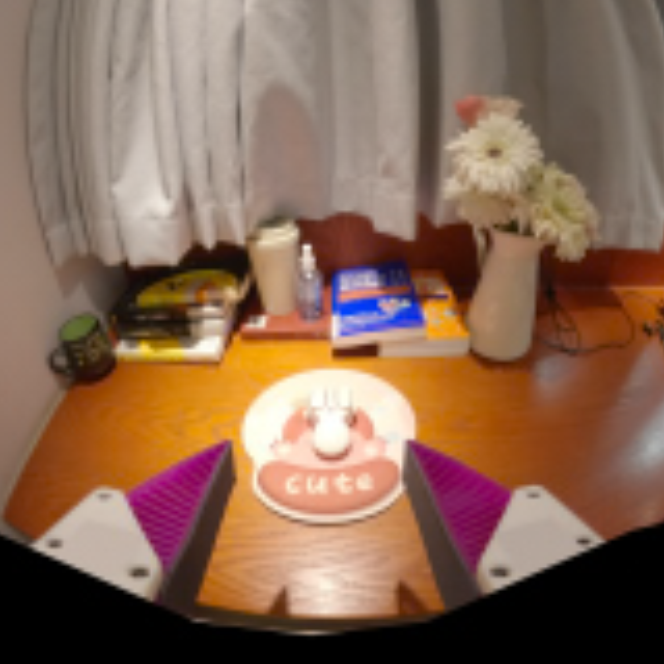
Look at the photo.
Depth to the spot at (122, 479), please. About 0.398 meters.
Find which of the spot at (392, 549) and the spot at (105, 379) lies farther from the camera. The spot at (105, 379).
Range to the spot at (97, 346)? About 0.522 meters.
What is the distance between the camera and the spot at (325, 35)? About 0.417 meters.
